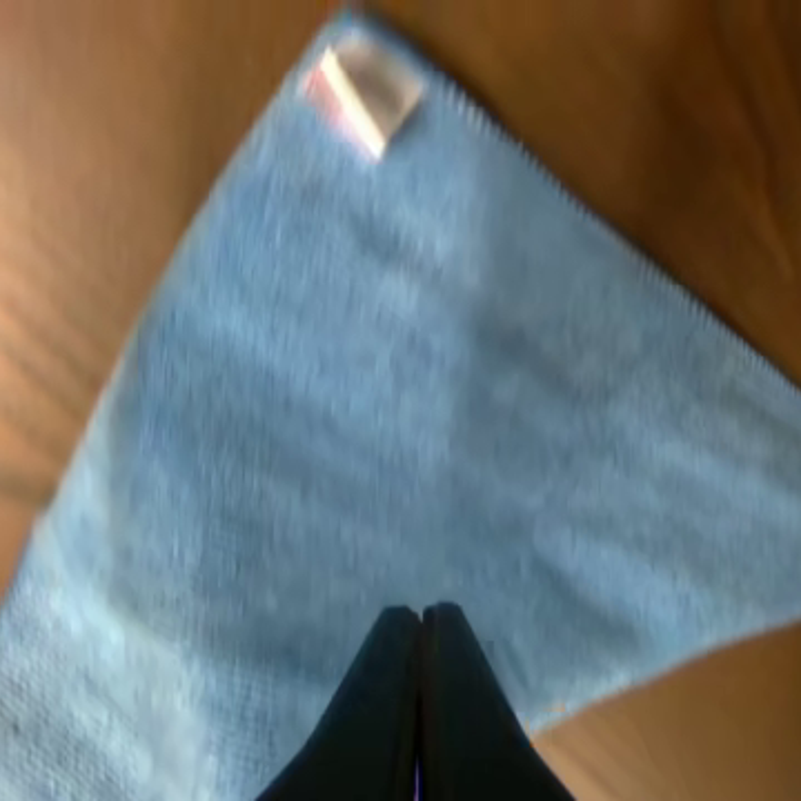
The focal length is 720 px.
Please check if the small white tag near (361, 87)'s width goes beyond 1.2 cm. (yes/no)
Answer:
yes
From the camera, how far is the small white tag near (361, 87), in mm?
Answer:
165 mm
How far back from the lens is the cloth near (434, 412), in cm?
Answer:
19.8 cm
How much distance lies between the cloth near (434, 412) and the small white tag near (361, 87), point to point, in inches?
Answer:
3.3 in
